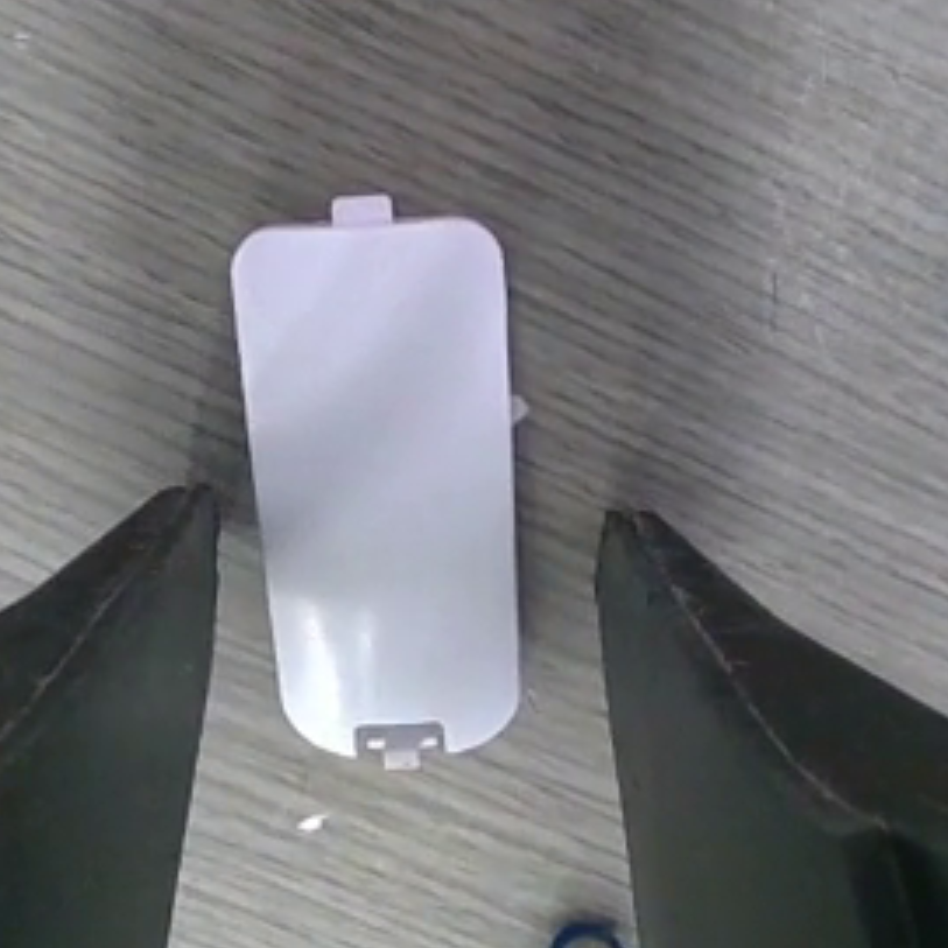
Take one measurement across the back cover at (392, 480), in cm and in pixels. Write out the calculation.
Actual size: about 2.8 cm
Endpoints: (256, 496), (514, 467)
Size in the image = sqrt((514 - 256)^2 + (496 - 467)^2) = 260 px
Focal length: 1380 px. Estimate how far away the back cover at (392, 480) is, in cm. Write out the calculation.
Depth = focal length * actual size / size in the image = 1380 * 2.8 / 260 = 14.9 cm
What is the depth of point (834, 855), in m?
0.063
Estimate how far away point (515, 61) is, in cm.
12.9
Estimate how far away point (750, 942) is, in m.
0.080
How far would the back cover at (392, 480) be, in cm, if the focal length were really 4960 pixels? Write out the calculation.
Depth = focal length * actual size / size in the image = 4960 * 2.8 / 260 = 53.4 cm
